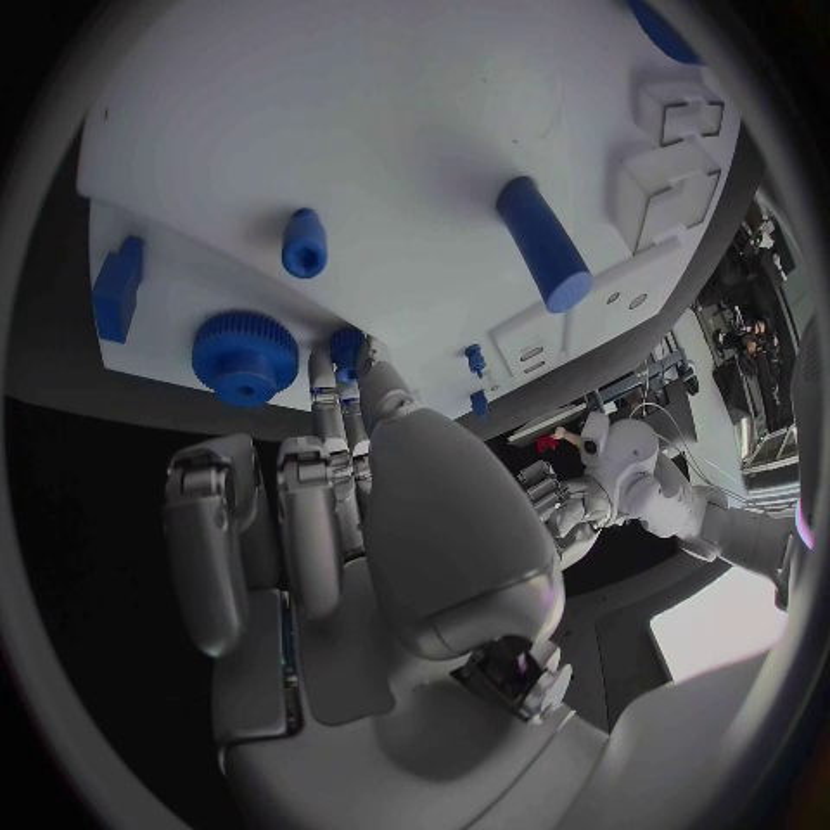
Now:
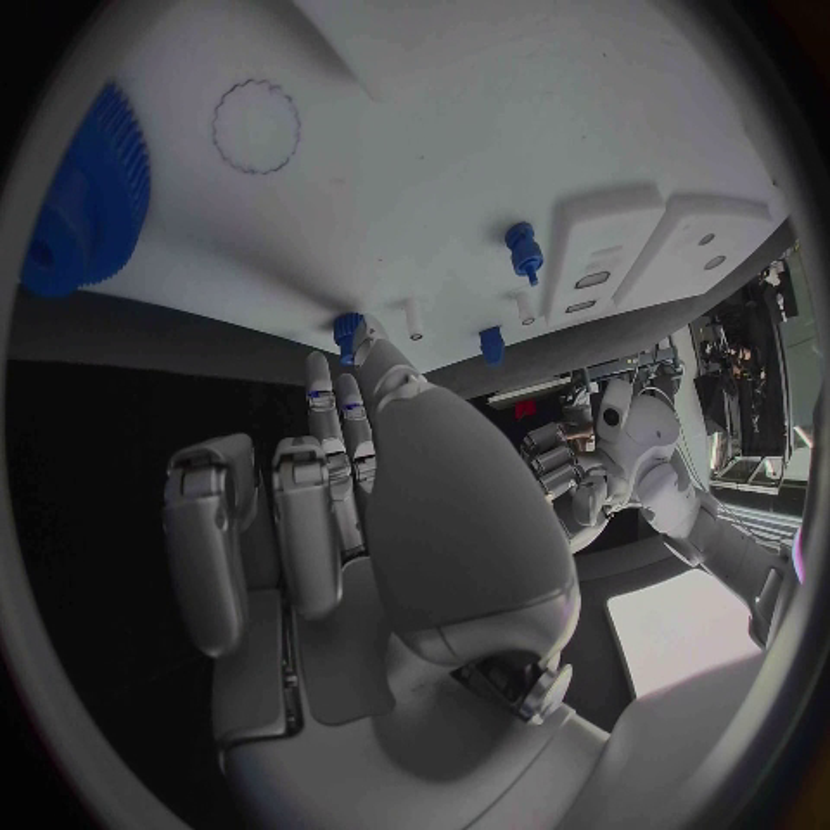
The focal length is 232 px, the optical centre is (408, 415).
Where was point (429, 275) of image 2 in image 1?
[426, 377]
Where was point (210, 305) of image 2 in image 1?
[303, 405]
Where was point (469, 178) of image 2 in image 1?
[435, 340]
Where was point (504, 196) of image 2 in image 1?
[455, 339]
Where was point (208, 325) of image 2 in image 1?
[295, 414]
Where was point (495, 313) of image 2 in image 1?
[476, 383]
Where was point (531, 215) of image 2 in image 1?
[474, 339]
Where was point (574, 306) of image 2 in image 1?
[530, 366]
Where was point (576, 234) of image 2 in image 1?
[502, 340]
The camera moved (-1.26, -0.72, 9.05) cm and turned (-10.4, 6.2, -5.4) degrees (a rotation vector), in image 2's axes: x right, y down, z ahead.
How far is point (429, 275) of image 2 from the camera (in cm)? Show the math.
Same point in image 1: (426, 377)
Lens distortion: too large to triangulate
Depth ≈ 10.9 cm
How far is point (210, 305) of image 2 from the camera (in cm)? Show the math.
Same point in image 1: (303, 405)
Lens distortion: too large to triangulate
Depth ≈ 8.2 cm
